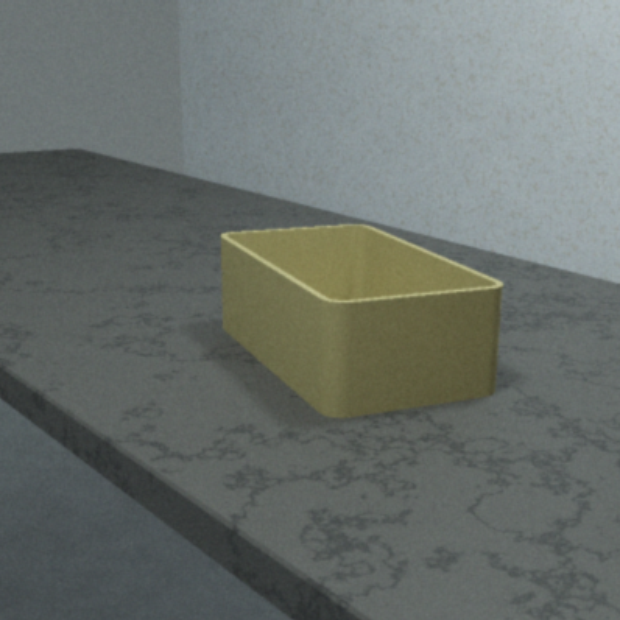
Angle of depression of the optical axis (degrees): 16
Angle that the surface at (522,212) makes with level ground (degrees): 90
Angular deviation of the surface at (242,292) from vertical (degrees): 0
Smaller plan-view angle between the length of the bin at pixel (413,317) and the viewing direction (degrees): 22
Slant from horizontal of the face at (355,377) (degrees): 90
